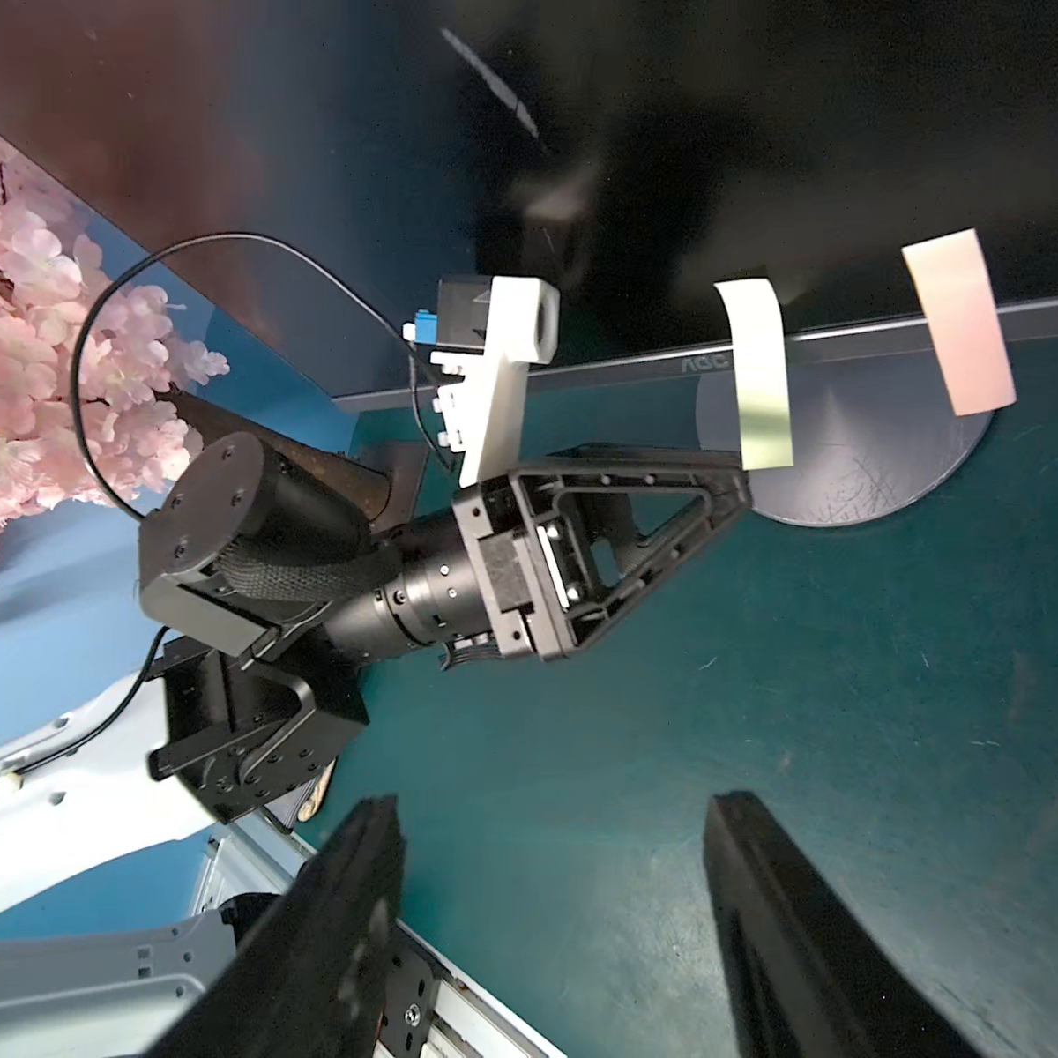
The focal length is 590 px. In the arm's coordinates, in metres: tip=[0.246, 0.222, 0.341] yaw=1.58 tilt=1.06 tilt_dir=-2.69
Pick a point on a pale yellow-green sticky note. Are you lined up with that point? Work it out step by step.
Pale yellow-green sticky note: at (748, 295)
Where the gripper would land if lowered straight down: (907, 820)
Offset right in the picture ≈ 0.022 m (as if seen from straight overhead; perspective puts the point's pixel left of the landing spot)
Offset up in the picture ≈ 0.173 m
Picture right, in the arm's axes = (cos(yaw), sin(yaw)) = (cos(1.58), sin(1.58)) = (-0.009, 1.000)
Picture up, in the arm's axes = (-sin(yaw), cos(yaw)) = (-1.000, -0.009)
Move = offset right × picture right + offset up × picture up = 0.022 × (-0.009, 1.000) + 0.173 × (-1.000, -0.009) = (-0.173, 0.020) m
Goal = tip + move = (0.246, 0.222) + (-0.173, 0.020) = (0.073, 0.242) m
Distance to move = √((-0.173)² + 0.020²) = 0.174 m
Lined up (within 0.02 m)? 0.174 ≥ 0.02, so no
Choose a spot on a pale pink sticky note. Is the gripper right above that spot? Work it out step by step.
Pale pink sticky note: at (949, 266)
Where the gripper would land if lowered straight down: (907, 820)
Offset right in the picture ≈ 0.082 m
Offset up in the picture ≈ 0.152 m
Picture right, in the arm's axes = (cos(yaw), sin(yaw)) = (cos(1.58), sin(1.58)) = (-0.009, 1.000)
Picture up, in the arm's axes = (-sin(yaw), cos(yaw)) = (-1.000, -0.009)
Move = offset right × picture right + offset up × picture up = 0.082 × (-0.009, 1.000) + 0.152 × (-1.000, -0.009) = (-0.153, 0.081) m
Goal = tip + move = (0.246, 0.222) + (-0.153, 0.081) = (0.093, 0.303) m
Distance to move = √((-0.153)² + 0.081²) = 0.173 m
Lined up (within 0.02 m)? 0.173 ≥ 0.02, so no
